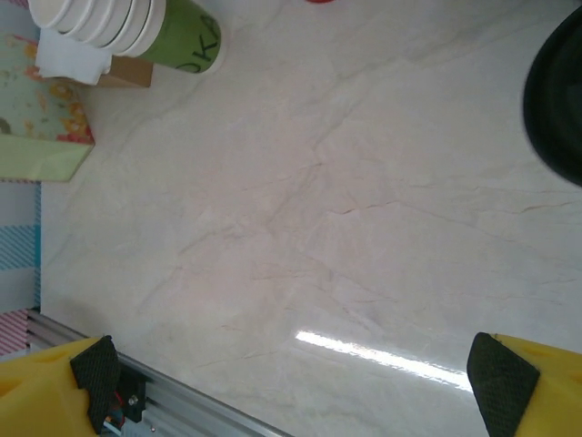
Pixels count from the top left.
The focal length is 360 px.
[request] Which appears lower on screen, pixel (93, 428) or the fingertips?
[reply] Pixel (93, 428)
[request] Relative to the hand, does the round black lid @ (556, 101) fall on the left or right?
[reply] Right
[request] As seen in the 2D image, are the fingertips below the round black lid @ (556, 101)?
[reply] Yes
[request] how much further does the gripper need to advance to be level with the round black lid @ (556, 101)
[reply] 8.5 cm
